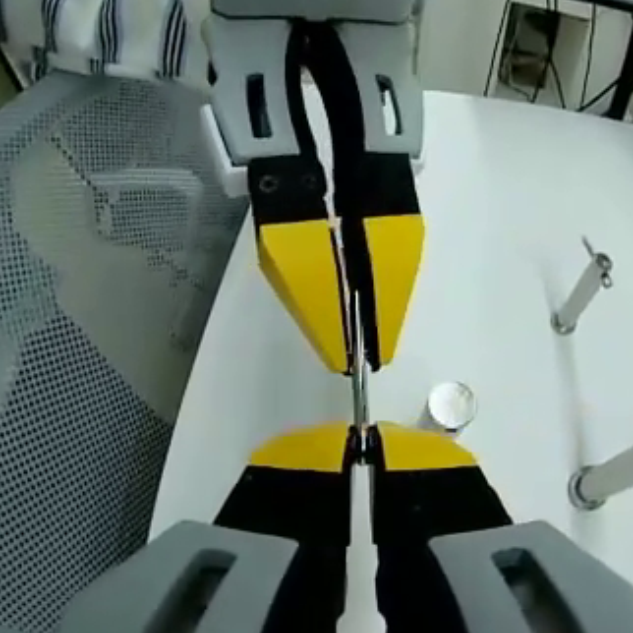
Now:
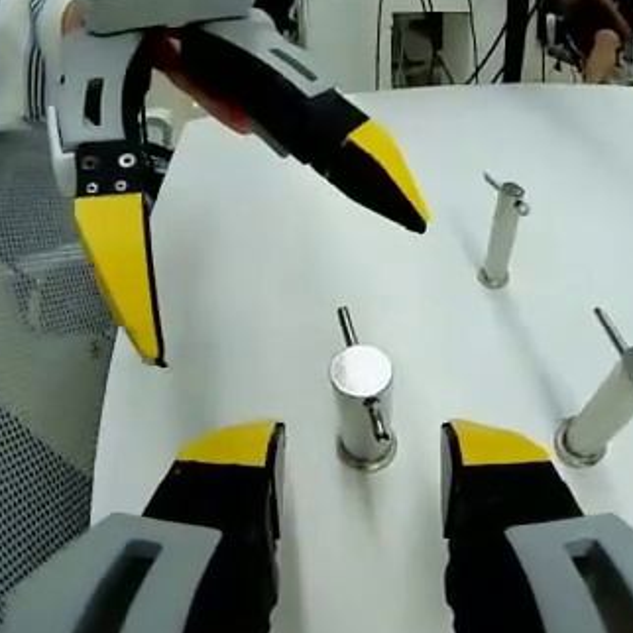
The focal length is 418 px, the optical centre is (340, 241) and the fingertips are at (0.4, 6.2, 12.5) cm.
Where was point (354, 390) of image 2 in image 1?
[443, 423]
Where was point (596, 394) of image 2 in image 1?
[614, 458]
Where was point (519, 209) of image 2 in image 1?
[604, 281]
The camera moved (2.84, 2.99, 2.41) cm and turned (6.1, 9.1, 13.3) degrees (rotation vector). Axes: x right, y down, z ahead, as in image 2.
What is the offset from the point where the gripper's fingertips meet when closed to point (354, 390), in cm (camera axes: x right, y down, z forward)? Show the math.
Match in image 1: (443, 423)
Lens distortion: too large to triangulate
Estimated depth ≈ 11.9 cm
Right of the camera ≈ 0.4 cm
Down from the camera ≈ 4.4 cm
From the fingertips = (right, down, depth) − fingertips = (0.4, 4.4, 11.9) − (0.4, 6.2, 12.5) = (0.0, -1.8, -0.6) cm
If I closed now, would that point be between the fingertips? maybe
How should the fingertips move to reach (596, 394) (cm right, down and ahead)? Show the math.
Match in image 1: (614, 458)
Lens distortion: too large to triangulate
Estimated depth ≈ 13.3 cm
Right of the camera ≈ 10.0 cm
Down from the camera ≈ 6.0 cm
From the fingertips = (right, down, depth) − fingertips = (10.0, 6.0, 13.3) − (0.4, 6.2, 12.5) = (9.6, -0.2, 0.8) cm
If I closed now, would that point be between the fingertips? no
